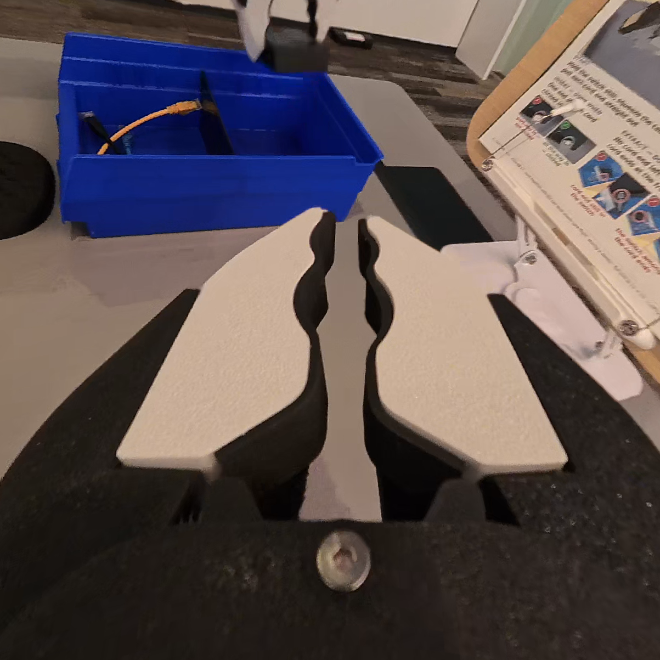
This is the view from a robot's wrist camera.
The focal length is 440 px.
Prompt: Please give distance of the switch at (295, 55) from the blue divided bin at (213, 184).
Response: Somewhere around 0.138 m.

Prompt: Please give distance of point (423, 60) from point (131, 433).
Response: Somewhere around 3.566 m.

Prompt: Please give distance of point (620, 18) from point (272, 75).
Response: Somewhere around 0.379 m.

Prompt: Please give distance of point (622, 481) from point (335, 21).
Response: Somewhere around 3.368 m.

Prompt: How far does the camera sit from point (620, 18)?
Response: 0.325 m.

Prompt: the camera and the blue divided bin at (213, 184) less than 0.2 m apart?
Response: No.

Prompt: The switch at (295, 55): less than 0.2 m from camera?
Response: No.

